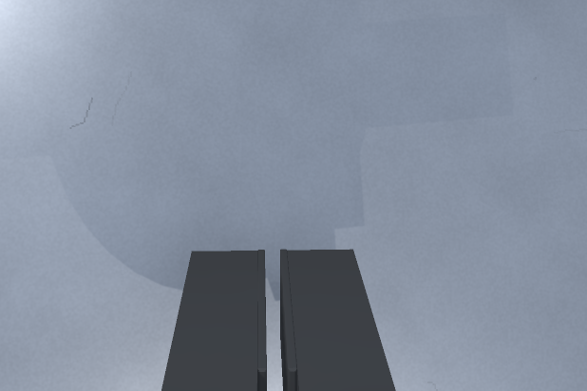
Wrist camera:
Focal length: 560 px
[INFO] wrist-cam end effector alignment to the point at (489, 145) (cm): 5.2 to the right, 2.3 up
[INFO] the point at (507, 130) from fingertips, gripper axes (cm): 5.7 to the right, 2.6 up, 2.8 forward
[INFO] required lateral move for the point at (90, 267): left
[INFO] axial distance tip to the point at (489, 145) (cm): 2.6
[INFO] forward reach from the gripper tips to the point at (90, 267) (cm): 0.8
